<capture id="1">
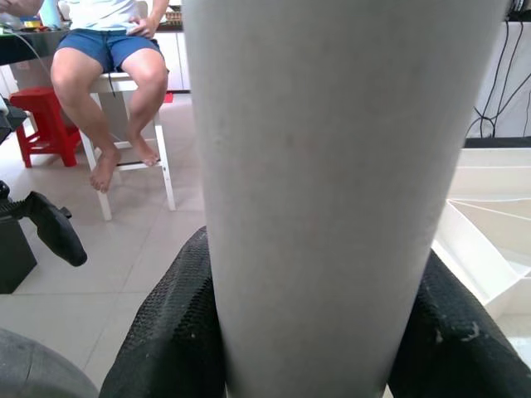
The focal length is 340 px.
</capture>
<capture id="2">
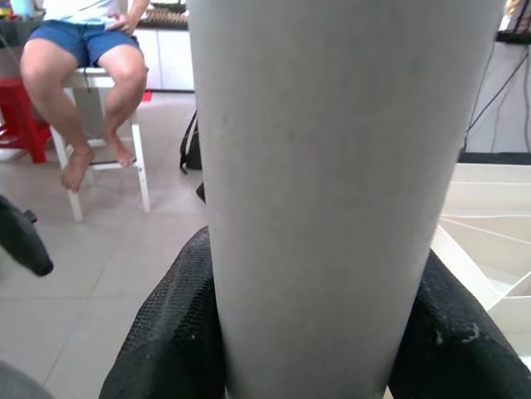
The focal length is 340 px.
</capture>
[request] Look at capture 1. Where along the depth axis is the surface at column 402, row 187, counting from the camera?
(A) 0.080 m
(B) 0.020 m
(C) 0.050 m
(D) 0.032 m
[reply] C
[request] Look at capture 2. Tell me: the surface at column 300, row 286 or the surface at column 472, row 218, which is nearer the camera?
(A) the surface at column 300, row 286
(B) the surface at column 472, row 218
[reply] A
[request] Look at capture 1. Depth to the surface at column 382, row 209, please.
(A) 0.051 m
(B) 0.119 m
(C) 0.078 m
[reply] A
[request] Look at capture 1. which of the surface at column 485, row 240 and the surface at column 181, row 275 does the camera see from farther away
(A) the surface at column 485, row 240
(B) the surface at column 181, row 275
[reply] A
